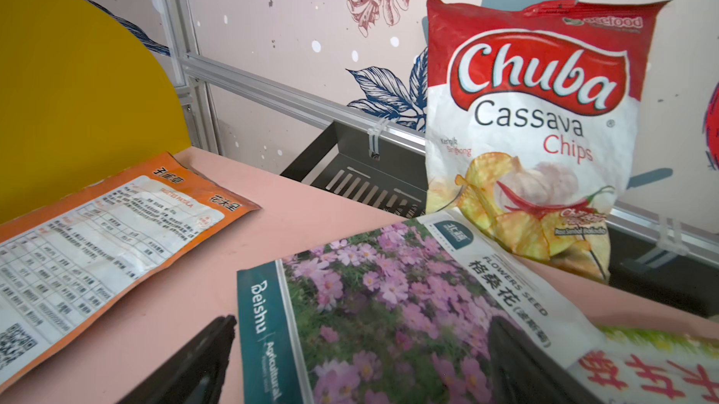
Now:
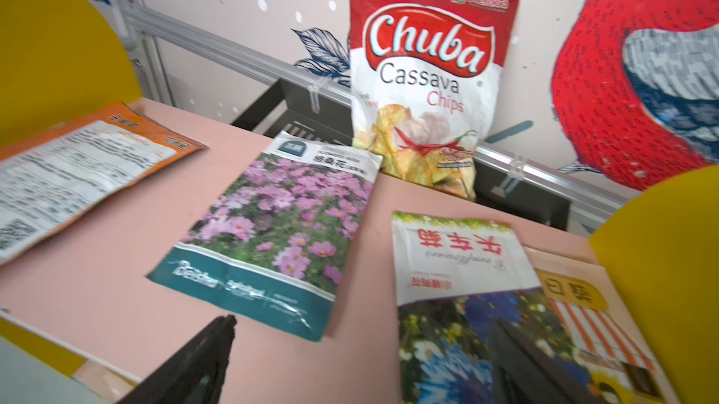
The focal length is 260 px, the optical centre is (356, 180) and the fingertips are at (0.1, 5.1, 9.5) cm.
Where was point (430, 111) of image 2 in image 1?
[549, 161]
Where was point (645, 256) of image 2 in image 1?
out of view
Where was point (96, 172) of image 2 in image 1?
[127, 247]
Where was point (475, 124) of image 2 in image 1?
[610, 177]
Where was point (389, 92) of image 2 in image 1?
[487, 137]
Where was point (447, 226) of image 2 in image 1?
[614, 341]
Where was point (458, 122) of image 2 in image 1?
[588, 175]
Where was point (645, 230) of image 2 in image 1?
out of view
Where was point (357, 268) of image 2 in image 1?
out of view
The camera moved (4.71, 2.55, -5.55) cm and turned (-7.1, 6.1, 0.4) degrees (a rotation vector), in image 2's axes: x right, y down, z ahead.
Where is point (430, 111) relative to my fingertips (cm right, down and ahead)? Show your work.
In image 1: (549, 161)
Lens distortion: small
With the camera's turn undone = (549, 161) rotated by (7.1, -6.1, -0.4) degrees = (512, 129)
Disparity in x = 512 - 430 = 82 px
Pixels from centre = 512 - 356 = 156 px
Depth = (focal length * move right - pixels from centre * move ahead) / disparity = (260 * 4.71 - 156 * (-5.55)) / 82 = (1224.6 - (-865.8)) / 82 = 2090.4 / 82 = 25.5 cm
Right of the camera ~ 7.3 cm
Down from the camera ~ -6.3 cm
From the fingertips = (right, down, depth) - fingertips = (7.3, -6.3, 25.5) - (0.1, 5.1, 9.5) = (7.2, -11.4, 16.0) cm
Between the fingers? no
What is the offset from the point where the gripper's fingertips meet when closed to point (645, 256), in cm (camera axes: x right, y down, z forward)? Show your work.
In image 1: out of view, so can't triangulate
Estimated depth ~ 18.6 cm
Right of the camera ~ 20.7 cm
Down from the camera ~ 5.1 cm
From the fingertips = (right, down, depth) - fingertips = (20.7, 5.1, 18.6) - (0.1, 5.1, 9.5) = (20.6, 0.0, 9.1) cm
Between the fingers? no
